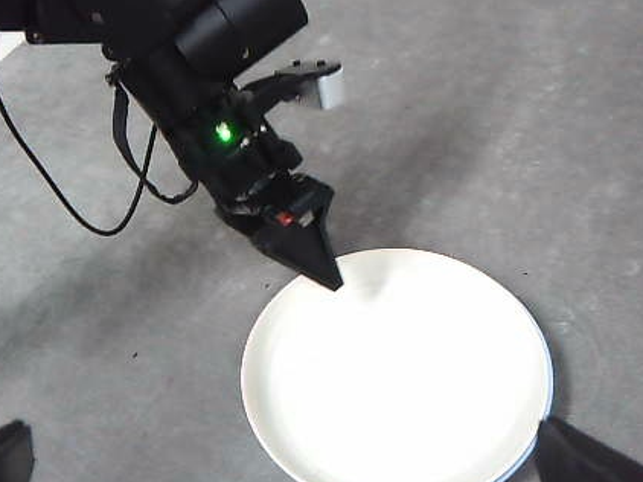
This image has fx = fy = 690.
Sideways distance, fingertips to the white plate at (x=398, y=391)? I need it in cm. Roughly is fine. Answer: Roughly 8 cm right for the white plate at (x=398, y=391).
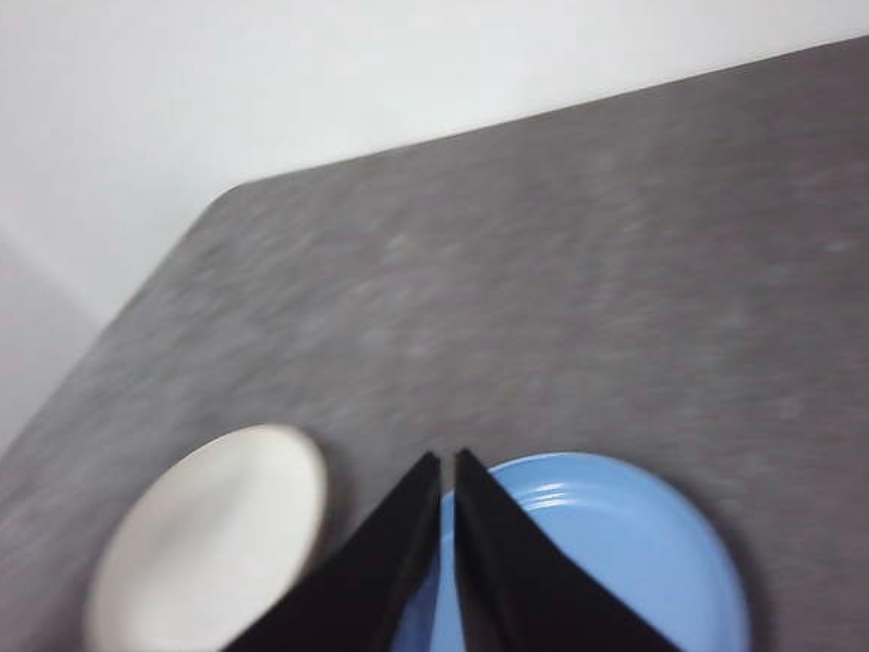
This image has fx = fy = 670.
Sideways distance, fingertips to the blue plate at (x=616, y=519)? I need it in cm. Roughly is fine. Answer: Roughly 10 cm right for the blue plate at (x=616, y=519).
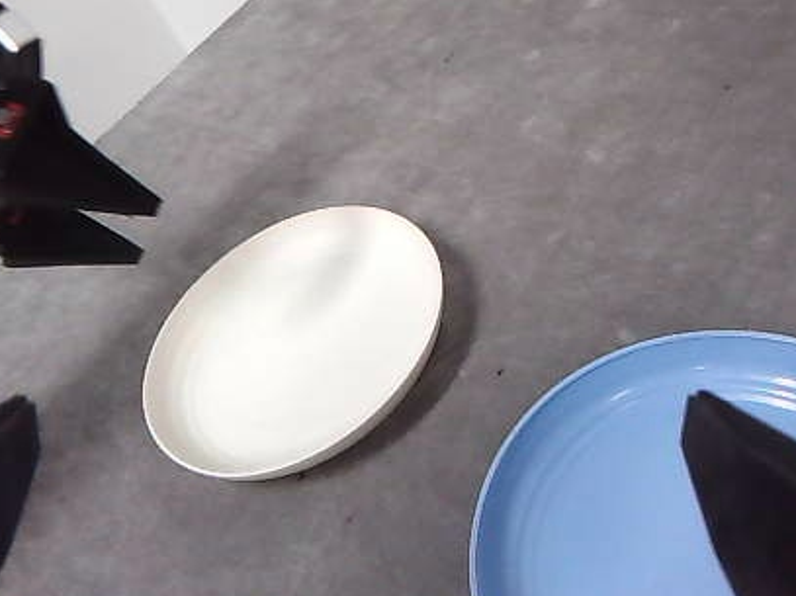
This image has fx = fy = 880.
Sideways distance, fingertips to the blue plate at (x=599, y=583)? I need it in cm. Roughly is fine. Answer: Roughly 10 cm right for the blue plate at (x=599, y=583).
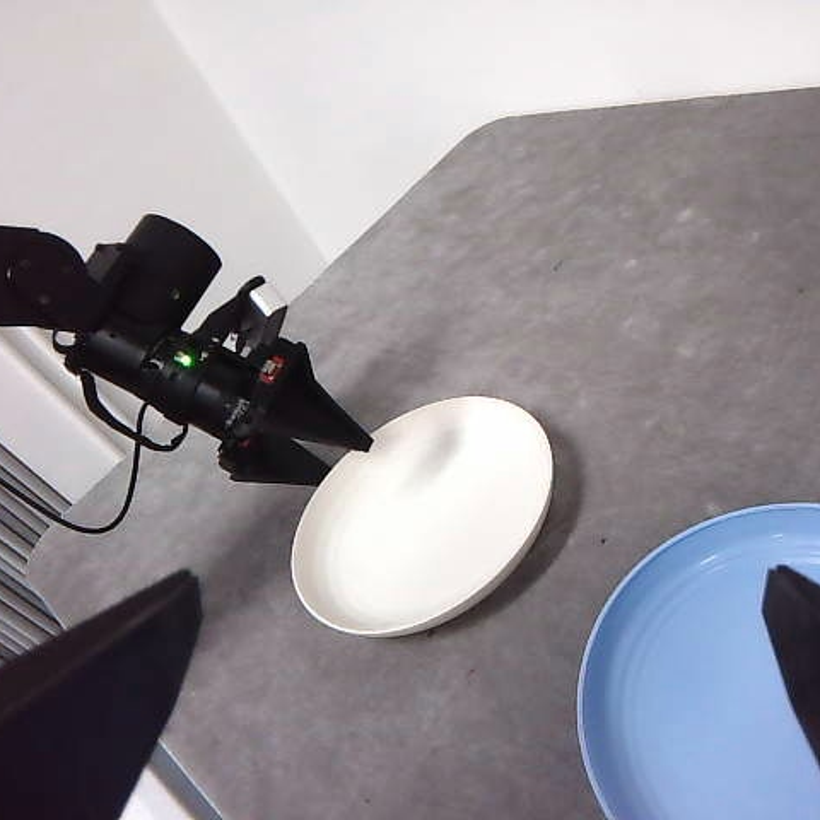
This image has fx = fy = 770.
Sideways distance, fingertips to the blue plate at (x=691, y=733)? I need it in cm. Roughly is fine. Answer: Roughly 10 cm right for the blue plate at (x=691, y=733).
